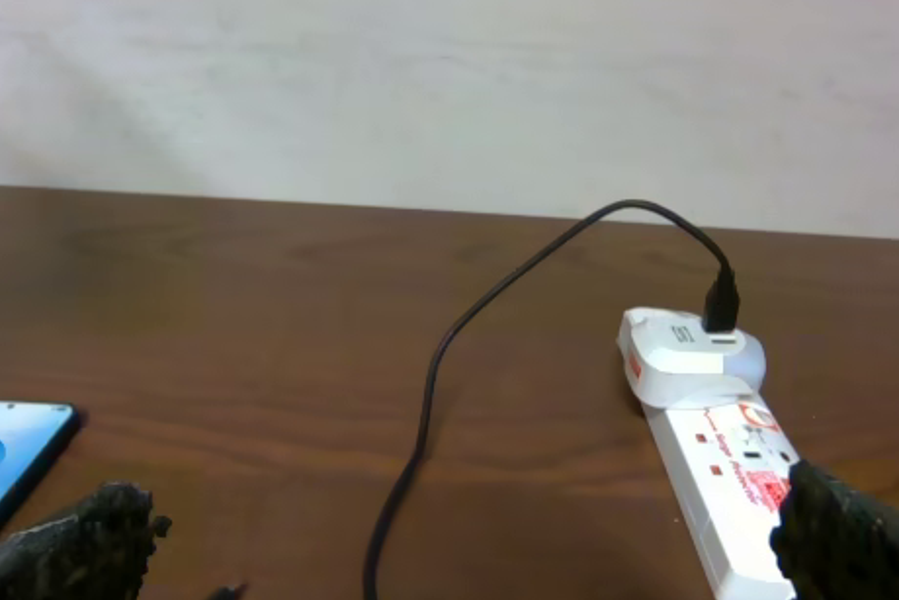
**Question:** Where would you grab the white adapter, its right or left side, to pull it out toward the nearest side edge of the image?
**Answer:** Right

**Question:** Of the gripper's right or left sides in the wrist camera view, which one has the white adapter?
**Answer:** Right

